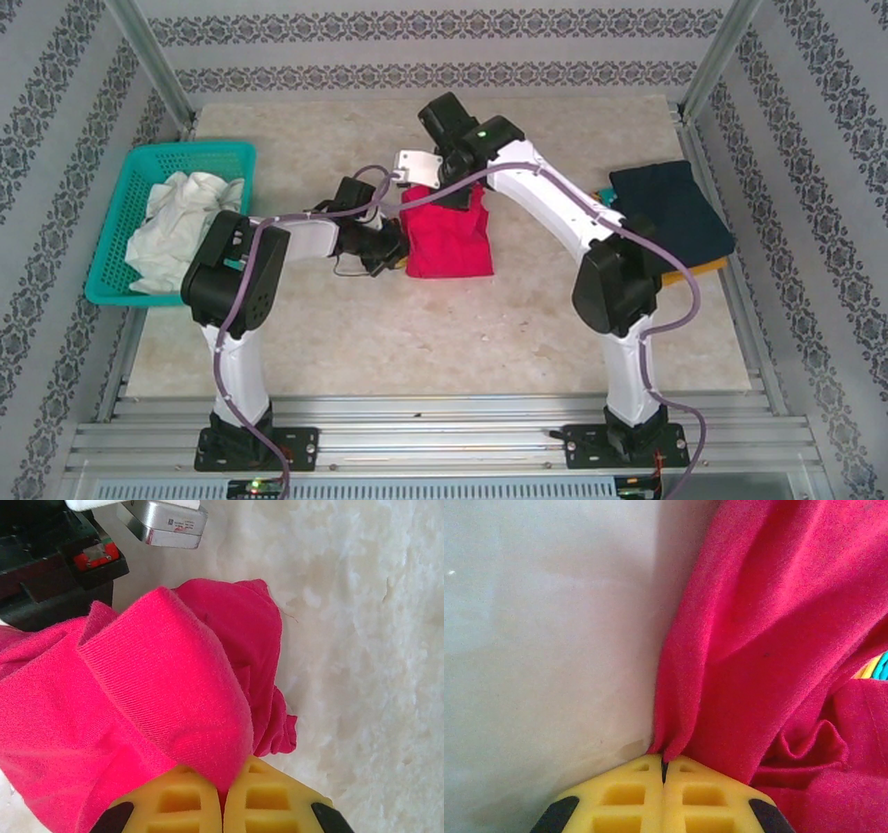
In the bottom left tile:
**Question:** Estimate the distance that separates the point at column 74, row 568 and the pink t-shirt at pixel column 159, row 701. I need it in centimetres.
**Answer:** 9.0 cm

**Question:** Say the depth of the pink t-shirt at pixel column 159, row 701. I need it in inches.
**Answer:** 2.6 in

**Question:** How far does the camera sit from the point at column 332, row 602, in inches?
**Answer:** 11.2 in

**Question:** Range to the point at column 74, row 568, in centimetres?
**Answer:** 11.8 cm

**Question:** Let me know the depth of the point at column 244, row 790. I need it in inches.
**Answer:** 2.7 in

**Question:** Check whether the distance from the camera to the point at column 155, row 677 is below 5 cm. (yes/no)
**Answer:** no

